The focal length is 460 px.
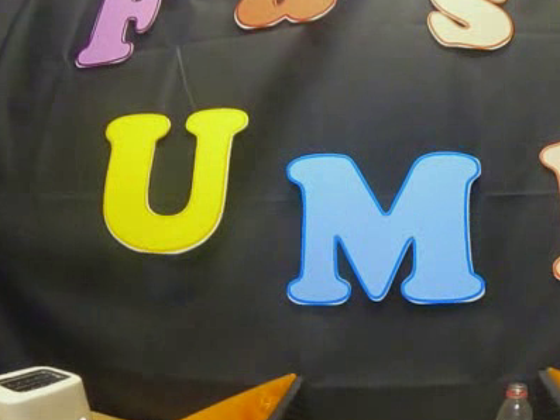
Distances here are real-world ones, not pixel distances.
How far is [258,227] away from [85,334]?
481 mm

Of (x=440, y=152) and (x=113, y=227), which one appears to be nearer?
(x=440, y=152)

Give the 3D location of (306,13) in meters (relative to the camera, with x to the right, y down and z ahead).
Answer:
(0.035, -0.481, 0.906)

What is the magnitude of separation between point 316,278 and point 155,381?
1.417 ft

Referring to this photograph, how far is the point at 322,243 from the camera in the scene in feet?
2.665

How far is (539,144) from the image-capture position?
0.722 metres

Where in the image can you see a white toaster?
[33,408]

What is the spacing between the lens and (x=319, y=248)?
812 millimetres

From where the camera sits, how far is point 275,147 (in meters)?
0.869

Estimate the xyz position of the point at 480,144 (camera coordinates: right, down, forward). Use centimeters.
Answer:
(35.9, -13.6, 75.6)

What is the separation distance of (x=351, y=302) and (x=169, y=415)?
48.7 cm

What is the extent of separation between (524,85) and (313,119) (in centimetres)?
41.8

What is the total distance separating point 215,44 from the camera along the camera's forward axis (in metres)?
0.944

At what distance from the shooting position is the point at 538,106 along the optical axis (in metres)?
0.732

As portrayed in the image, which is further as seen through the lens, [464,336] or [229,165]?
[229,165]

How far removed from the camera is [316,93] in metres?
0.863

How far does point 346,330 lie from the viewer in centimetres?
77.9
